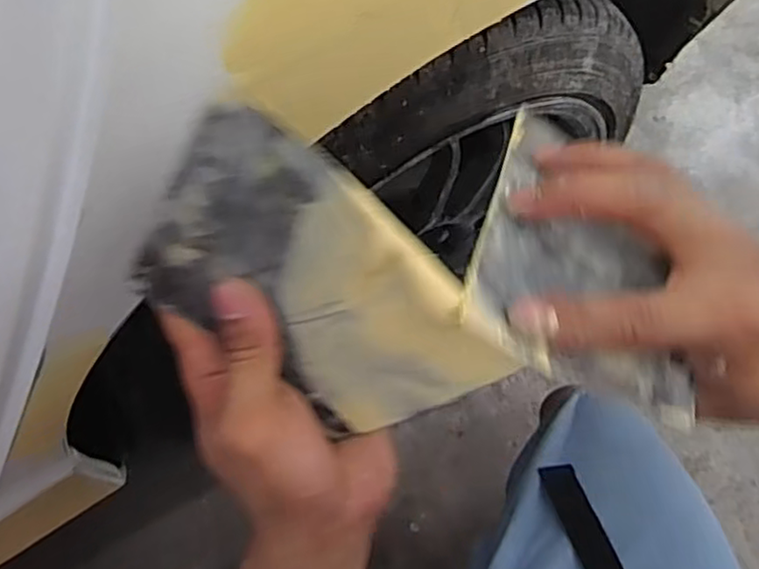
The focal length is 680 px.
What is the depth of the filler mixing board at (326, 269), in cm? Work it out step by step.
Endpoints: (193, 133), (519, 369)
Real size ≈ 15.3 cm
Apparent size = sqrt((519 - 193)^2 + (369 - 133)^2) = 402 px
Distance from the camera = focal length * real size / apparent size = 680 * 15.3 / 402 = 25.9 cm
